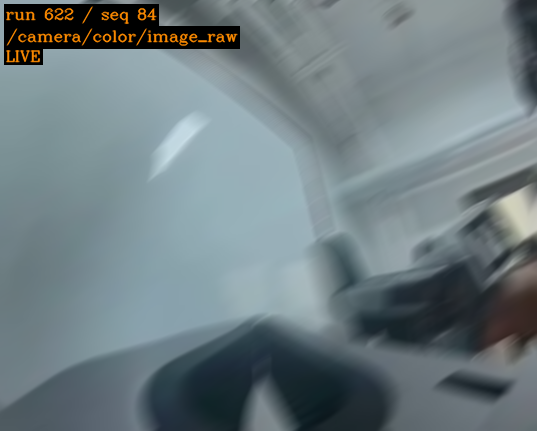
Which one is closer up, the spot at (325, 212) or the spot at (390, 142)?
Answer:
the spot at (325, 212)
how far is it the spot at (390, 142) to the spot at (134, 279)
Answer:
about 2.43 m
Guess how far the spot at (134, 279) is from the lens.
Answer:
about 0.17 m
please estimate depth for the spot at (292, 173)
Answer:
about 0.52 m
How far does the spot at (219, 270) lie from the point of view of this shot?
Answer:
about 0.25 m
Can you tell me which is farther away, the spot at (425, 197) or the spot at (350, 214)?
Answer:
the spot at (350, 214)
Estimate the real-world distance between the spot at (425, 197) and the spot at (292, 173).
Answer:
about 2.00 m
